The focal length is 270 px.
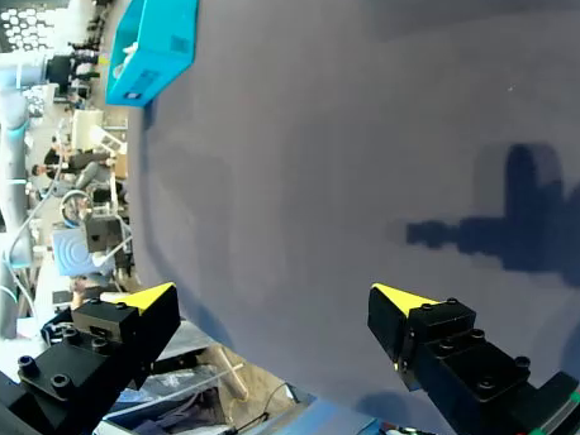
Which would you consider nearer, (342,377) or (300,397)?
(342,377)

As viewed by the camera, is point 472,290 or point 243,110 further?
point 243,110

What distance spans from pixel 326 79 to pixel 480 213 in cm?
23.4

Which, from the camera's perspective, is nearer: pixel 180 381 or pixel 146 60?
pixel 146 60

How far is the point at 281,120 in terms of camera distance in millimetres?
351

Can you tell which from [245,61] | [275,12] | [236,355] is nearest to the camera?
[275,12]

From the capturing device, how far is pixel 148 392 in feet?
5.857

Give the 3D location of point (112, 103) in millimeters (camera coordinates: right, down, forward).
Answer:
(-545, -341, 627)

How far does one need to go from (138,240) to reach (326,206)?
32.52 inches

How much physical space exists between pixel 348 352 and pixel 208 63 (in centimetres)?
56.8

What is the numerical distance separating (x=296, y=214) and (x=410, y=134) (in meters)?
0.179

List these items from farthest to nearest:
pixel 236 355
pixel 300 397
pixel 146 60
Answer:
pixel 236 355 → pixel 300 397 → pixel 146 60

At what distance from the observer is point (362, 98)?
0.881ft

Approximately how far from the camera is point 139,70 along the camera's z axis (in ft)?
1.565

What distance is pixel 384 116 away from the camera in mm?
257

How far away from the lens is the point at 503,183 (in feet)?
0.608

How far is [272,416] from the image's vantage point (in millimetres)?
1778

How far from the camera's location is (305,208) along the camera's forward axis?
0.344 meters

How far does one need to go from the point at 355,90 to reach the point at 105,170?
12.262ft

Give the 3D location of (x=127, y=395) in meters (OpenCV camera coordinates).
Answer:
(-1.442, 1.700, 1.708)

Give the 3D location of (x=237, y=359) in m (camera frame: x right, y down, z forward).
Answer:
(-0.419, 1.207, 1.983)

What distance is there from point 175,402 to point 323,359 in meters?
2.641

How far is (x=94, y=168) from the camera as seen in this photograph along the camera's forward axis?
280.2cm
